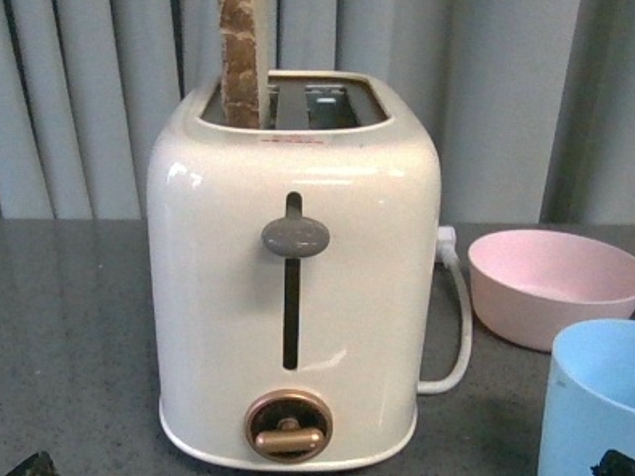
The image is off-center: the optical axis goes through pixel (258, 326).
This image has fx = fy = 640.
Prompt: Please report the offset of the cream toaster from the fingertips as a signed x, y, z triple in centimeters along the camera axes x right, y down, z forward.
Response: [0.3, -5.4, 11.8]

